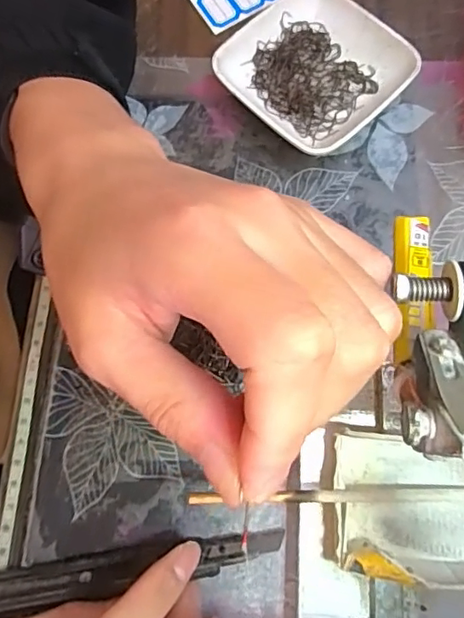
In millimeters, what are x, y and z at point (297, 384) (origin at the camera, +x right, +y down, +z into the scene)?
(14, 15, 116)

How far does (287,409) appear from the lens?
4.69 inches

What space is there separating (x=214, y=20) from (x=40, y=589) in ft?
1.10

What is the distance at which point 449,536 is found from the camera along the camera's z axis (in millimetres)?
251

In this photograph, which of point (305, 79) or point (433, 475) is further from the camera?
point (305, 79)

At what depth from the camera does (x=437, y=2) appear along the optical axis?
1.121ft

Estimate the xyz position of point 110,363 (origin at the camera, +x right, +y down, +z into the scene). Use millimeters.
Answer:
(-33, 14, 158)

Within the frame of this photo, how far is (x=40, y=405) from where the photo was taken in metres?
0.31

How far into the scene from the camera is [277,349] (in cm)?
11.3

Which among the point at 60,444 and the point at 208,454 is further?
the point at 60,444

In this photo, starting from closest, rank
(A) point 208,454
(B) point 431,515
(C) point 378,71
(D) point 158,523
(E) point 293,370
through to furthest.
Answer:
(E) point 293,370
(A) point 208,454
(B) point 431,515
(D) point 158,523
(C) point 378,71

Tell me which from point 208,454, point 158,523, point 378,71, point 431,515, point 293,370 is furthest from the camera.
point 378,71

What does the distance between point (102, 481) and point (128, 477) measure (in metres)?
0.01

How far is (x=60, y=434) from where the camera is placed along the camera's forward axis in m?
0.30

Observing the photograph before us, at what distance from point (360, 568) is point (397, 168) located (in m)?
0.21

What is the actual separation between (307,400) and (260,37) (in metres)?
0.28

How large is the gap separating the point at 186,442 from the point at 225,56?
0.25 metres

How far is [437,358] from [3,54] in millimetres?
227

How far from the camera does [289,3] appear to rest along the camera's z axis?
1.067ft

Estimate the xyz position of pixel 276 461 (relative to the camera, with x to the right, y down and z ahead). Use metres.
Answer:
(0.010, 0.033, 0.127)

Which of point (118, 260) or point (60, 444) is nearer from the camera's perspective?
point (118, 260)

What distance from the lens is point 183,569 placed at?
0.25 metres

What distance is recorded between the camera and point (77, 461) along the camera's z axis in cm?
29.9
